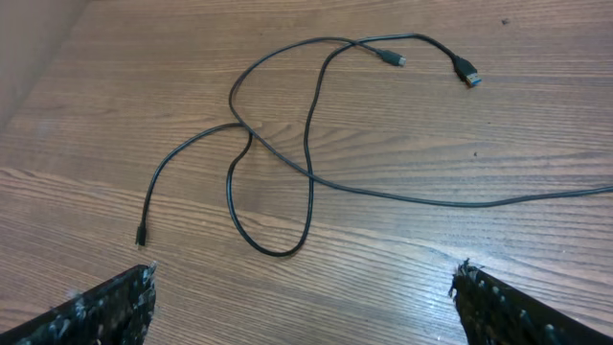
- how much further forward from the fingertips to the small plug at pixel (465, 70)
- The small plug at pixel (465, 70) is 31.7 cm ahead.
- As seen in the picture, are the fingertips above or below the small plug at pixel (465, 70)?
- The fingertips appear below the small plug at pixel (465, 70) in the picture.
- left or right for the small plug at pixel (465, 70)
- Pretty sure it's right.
